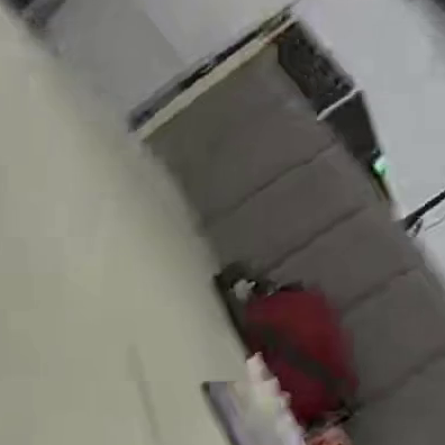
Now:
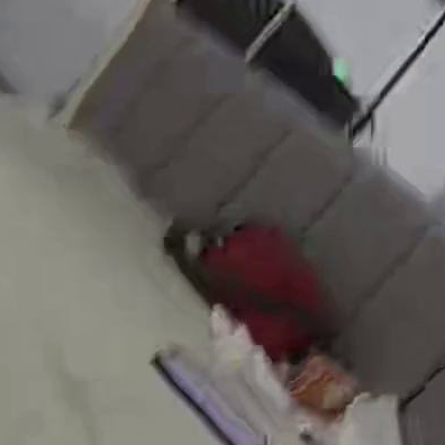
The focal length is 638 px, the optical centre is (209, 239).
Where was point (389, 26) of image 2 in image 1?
[442, 138]
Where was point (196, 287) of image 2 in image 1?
[238, 331]
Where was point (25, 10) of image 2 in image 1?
[112, 20]
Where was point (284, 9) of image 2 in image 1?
[350, 94]
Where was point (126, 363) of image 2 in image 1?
[181, 384]
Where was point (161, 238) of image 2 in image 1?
[213, 276]
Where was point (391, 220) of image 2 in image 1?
[437, 319]
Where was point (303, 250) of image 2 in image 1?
[343, 325]
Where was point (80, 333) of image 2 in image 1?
[149, 341]
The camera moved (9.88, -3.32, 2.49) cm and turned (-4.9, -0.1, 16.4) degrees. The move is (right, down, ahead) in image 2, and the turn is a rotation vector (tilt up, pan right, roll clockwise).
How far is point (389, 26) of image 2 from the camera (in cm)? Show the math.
Same point in image 1: (442, 138)
Lens distortion: too large to triangulate
Depth by eye ≈ 681.1 cm
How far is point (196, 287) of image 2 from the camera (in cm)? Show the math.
Same point in image 1: (238, 331)
Lens distortion: small
Without the rotation = (238, 331) rotated by (4.9, 0.1, -16.4) degrees = (256, 265)
Disparity in x = 256 - 196 = 60 px
Pixels from centre = 256 - 209 = 47 px
Depth = (focal length × move right - pixels from centre × move ahead) / disparity = (638 × 9.88 - 47 × 2.49) / 60 = (6303.44 - 117.03) / 60 = 6186.41 / 60 = 103.1 cm
